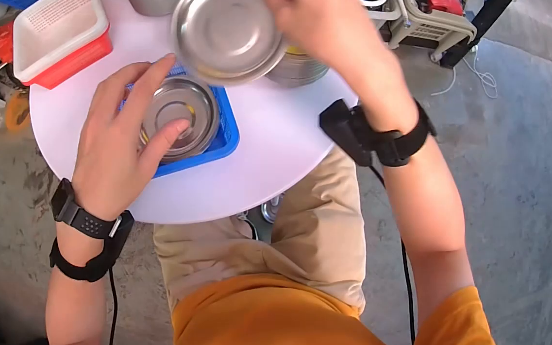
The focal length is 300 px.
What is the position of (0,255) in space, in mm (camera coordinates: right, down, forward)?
(-1369, 473, 995)

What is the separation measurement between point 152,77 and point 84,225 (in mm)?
144

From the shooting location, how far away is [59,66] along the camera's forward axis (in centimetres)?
34.3

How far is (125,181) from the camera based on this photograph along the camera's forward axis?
23.1 cm

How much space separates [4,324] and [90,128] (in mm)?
1660

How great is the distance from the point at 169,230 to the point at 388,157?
46.1cm

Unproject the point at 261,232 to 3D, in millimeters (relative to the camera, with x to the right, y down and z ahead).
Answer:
(-45, 205, 1015)

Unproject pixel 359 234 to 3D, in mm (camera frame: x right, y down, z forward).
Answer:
(156, 112, 522)

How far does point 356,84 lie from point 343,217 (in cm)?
34.4

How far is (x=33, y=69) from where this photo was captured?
0.312m

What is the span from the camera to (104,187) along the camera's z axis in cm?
22.1

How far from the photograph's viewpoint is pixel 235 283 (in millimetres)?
531

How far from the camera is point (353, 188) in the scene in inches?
22.77

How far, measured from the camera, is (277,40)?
25.8 centimetres

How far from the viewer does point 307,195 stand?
0.570 m

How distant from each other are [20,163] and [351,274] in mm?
1576

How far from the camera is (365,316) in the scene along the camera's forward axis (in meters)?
1.060

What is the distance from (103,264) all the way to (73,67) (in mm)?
324
